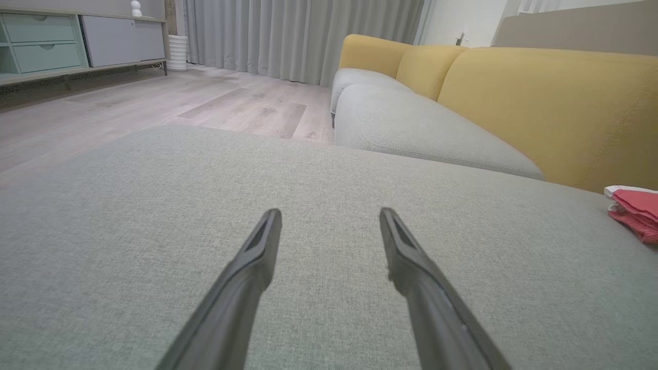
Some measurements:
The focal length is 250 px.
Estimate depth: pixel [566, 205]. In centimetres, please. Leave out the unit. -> 38.4
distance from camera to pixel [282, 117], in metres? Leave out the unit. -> 1.855
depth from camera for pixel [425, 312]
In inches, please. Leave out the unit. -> 2.6
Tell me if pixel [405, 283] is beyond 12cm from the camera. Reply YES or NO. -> NO
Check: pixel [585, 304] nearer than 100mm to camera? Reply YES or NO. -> NO
